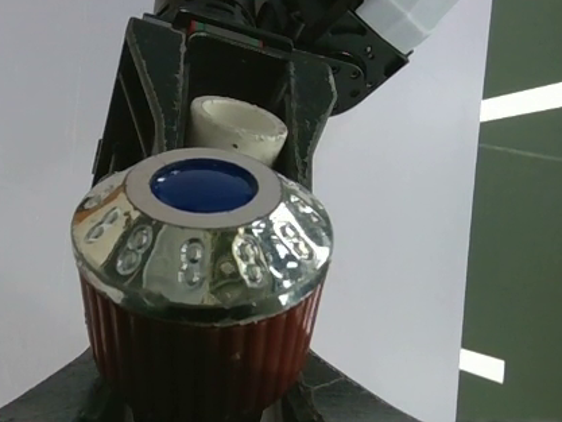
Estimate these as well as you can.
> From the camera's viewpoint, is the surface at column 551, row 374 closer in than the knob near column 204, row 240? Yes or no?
No.
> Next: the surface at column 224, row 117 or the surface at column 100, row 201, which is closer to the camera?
The surface at column 100, row 201.
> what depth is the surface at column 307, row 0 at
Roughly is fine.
33 cm.
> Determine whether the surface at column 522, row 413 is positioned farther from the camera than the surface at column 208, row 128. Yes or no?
Yes.
